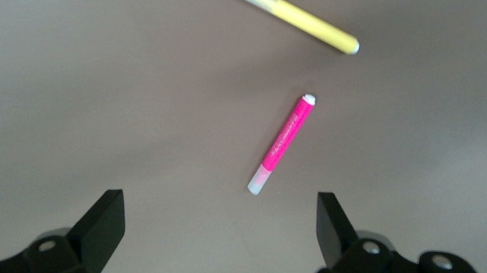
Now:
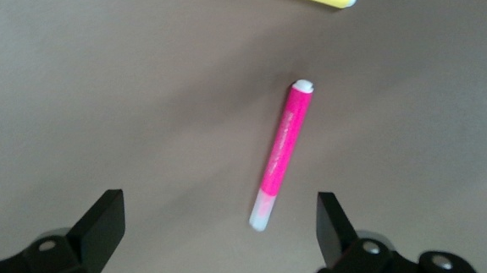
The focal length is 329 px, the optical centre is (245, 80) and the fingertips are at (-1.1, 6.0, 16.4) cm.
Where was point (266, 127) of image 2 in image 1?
[276, 121]
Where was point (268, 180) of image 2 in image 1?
[269, 159]
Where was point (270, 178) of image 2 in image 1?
[271, 158]
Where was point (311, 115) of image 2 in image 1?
[309, 119]
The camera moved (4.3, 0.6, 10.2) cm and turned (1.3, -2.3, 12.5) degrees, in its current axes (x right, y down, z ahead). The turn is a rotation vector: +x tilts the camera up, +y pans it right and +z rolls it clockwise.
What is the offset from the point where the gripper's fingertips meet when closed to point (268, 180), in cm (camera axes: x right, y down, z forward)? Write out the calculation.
Match in image 1: (269, 159)
Lens distortion: small
Without the rotation = (269, 159) rotated by (-1.3, 2.3, -12.5) degrees = (300, 159)
Shift in x = 300 - 268 = 32 px
Pixels from centre = 300 - 245 = 55 px
Depth = (focal length * move right - pixels from centre * move ahead) / shift = (329 * 4.3 - 55 * 10.2) / 32 = (1414.7 - 561) / 32 = 853.7 / 32 = 26.7 cm
Right of the camera = (x - centre x) * depth / focal length = (268 - 245) * 26.7 / 329 = 1.9 cm
Down from the camera = (y - centre y) * depth / focal length = (180 - 80) * 26.7 / 329 = 8.1 cm
From the fingertips = (right, down, depth) - fingertips = (1.9, 8.1, 26.7) - (-1.1, 6.0, 16.4) = (3.0, 2.1, 10.3) cm
Between the fingers? no
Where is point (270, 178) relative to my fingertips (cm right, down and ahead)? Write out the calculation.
Match in image 1: (271, 158)
Lens distortion: small
Without the rotation = (271, 158) rotated by (-1.3, 2.3, -12.5) degrees = (302, 157)
Shift in x = 302 - 270 = 32 px
Pixels from centre = 302 - 245 = 57 px
Depth = (focal length * move right - pixels from centre * move ahead) / shift = (329 * 4.3 - 57 * 10.2) / 32 = (1414.7 - 581.4) / 32 = 833.3 / 32 = 26.0 cm
Right of the camera = (x - centre x) * depth / focal length = (270 - 245) * 26.0 / 329 = 2.0 cm
Down from the camera = (y - centre y) * depth / focal length = (178 - 80) * 26.0 / 329 = 7.7 cm
From the fingertips = (right, down, depth) - fingertips = (2.0, 7.7, 26.0) - (-1.1, 6.0, 16.4) = (3.1, 1.7, 9.6) cm
Between the fingers? no
